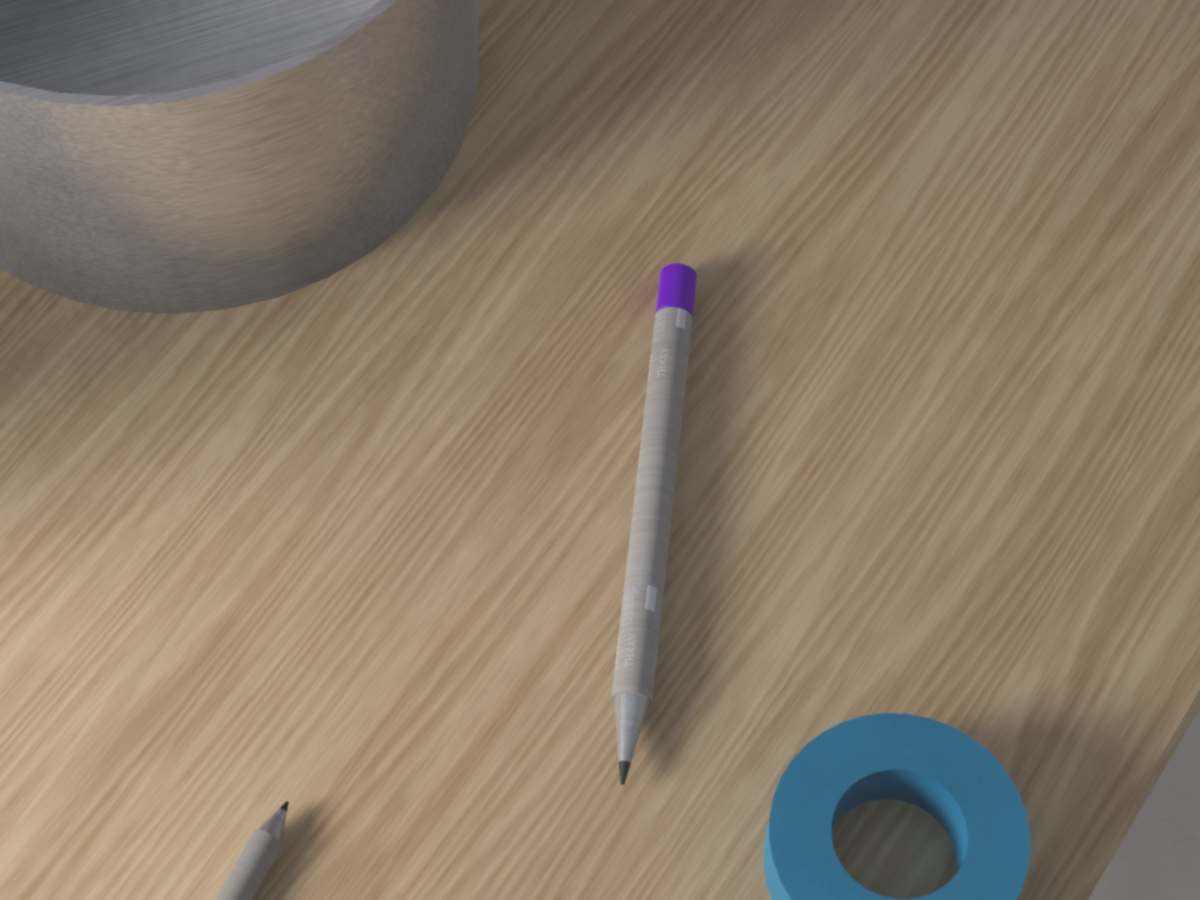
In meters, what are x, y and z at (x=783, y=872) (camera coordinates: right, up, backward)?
(0.043, -0.098, -0.571)

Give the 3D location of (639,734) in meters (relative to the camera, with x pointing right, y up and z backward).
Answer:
(0.010, -0.070, -0.602)

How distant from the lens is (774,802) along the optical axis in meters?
0.579

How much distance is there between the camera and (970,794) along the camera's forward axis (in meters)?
0.581

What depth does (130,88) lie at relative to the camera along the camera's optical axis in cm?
69.9

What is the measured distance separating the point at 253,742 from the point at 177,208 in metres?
0.136

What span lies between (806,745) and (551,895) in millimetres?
71

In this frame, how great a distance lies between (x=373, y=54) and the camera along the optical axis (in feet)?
1.994

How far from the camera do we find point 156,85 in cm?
70.0

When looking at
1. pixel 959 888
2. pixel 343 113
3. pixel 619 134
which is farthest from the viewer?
pixel 619 134

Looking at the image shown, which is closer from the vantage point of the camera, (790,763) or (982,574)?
(790,763)

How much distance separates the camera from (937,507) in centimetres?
64.0

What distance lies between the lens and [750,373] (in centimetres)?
66.0

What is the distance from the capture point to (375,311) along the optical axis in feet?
2.192

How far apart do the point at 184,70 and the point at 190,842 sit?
23.1 cm

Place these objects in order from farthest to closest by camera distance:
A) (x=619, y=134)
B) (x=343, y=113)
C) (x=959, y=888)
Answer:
(x=619, y=134), (x=343, y=113), (x=959, y=888)

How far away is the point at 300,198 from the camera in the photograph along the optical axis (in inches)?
25.03

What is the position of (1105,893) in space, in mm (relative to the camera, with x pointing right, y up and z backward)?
(279, -245, -1361)

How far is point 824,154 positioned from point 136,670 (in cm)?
24.0

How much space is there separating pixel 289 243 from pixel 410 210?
4.3 centimetres

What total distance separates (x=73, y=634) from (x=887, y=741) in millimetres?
205

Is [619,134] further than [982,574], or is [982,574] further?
[619,134]

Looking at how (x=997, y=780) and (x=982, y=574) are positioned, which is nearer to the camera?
(x=997, y=780)
